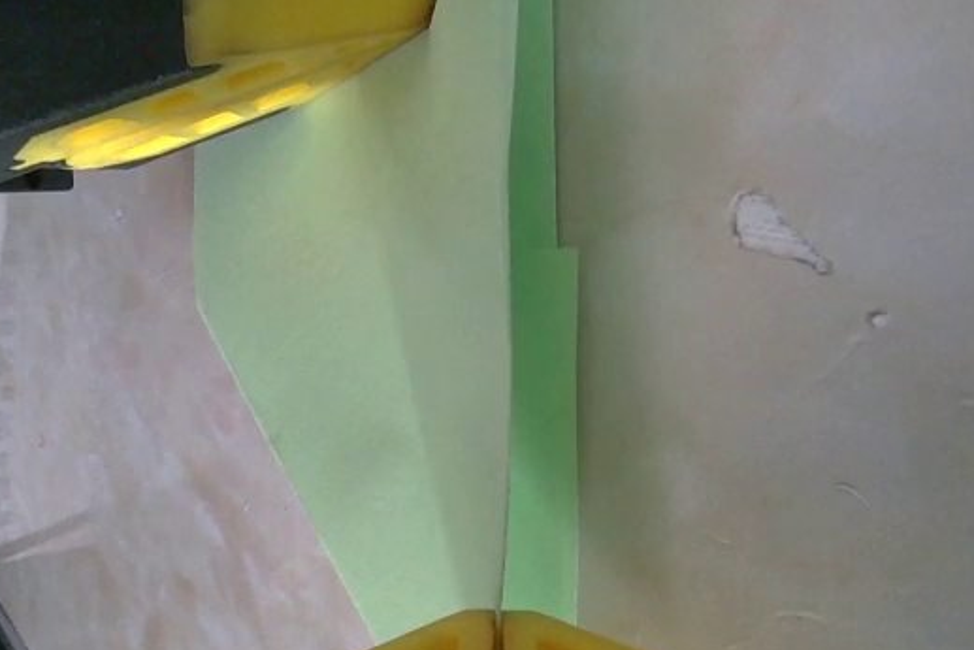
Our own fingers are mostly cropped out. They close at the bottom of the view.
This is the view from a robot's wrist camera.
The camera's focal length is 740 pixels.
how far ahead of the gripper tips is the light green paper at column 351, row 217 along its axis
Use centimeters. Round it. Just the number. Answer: 6
